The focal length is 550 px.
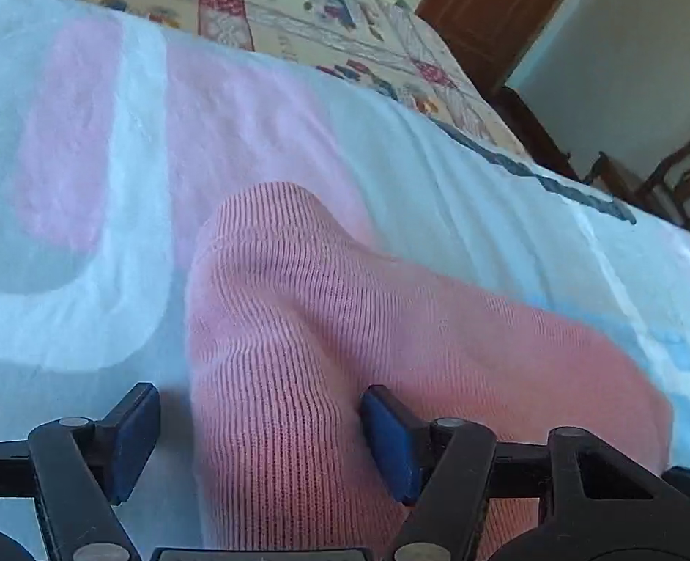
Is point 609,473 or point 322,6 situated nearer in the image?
point 609,473

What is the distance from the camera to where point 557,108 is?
3033 millimetres

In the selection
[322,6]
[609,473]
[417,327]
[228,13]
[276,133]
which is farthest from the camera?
[322,6]

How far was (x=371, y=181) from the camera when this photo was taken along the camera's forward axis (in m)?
0.273

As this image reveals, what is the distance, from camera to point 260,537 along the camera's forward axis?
0.110 meters

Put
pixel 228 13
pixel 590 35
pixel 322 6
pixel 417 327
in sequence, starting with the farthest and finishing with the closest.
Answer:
pixel 590 35, pixel 322 6, pixel 228 13, pixel 417 327

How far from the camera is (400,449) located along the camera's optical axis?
11.3cm

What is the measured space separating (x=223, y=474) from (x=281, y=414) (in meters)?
0.019

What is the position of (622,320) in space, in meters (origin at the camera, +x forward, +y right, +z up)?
(0.329, 0.185, -0.027)

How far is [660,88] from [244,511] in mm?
3041

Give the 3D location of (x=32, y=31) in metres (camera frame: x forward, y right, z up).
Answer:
(0.219, -0.150, 0.124)

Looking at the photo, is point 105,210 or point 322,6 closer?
point 105,210

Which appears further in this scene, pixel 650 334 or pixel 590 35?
pixel 590 35

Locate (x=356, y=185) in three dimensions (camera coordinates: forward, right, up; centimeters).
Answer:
(26.4, 0.6, 4.6)

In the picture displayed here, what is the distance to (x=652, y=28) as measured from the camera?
243.6 centimetres

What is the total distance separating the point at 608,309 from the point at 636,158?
2686 mm

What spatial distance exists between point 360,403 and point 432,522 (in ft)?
0.224

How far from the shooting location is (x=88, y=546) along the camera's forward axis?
0.060 m

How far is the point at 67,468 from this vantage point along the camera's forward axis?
7.8 centimetres

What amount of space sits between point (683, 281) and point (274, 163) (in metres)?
0.419

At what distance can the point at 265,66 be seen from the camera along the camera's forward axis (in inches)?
11.89

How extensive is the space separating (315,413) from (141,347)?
0.204 feet

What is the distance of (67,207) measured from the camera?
0.555ft
